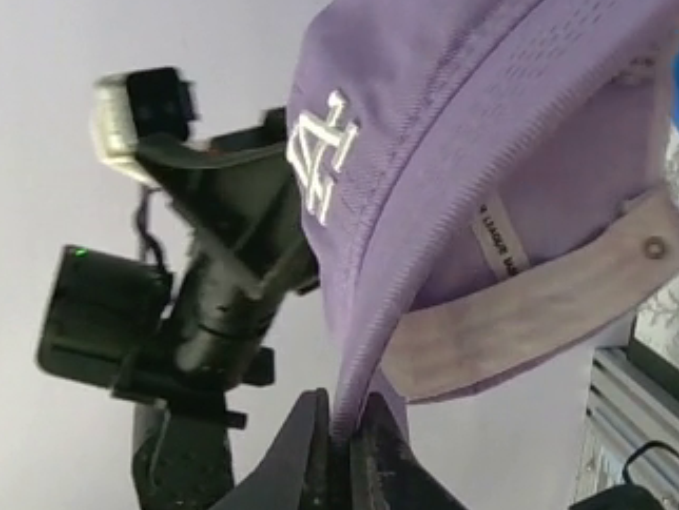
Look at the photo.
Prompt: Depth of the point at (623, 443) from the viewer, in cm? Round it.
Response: It's about 85 cm away.

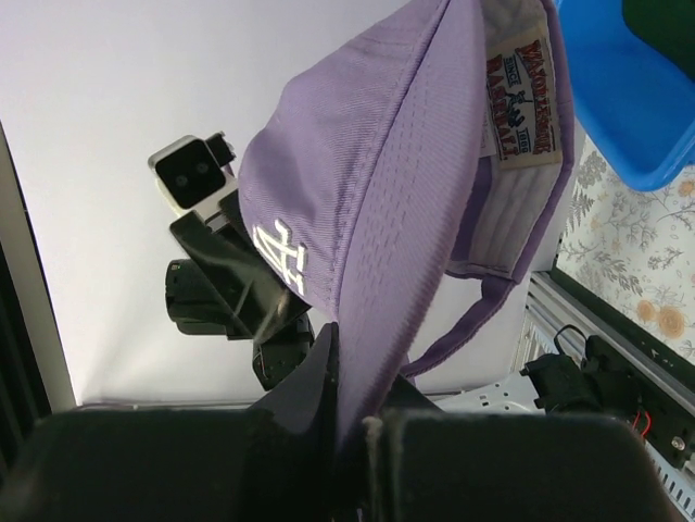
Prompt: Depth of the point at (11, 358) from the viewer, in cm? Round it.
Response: It's about 231 cm away.

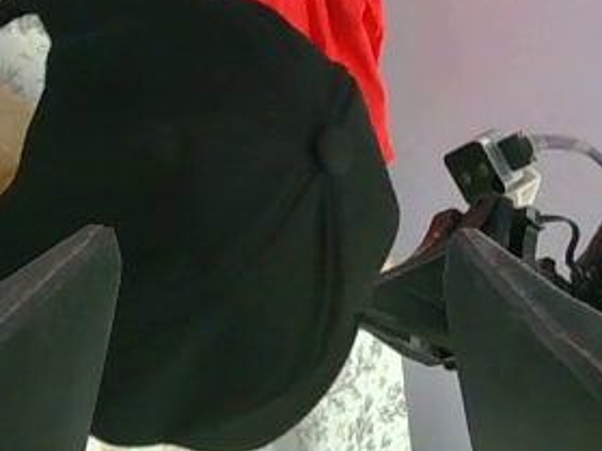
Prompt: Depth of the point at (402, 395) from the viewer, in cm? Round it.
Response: It's about 87 cm away.

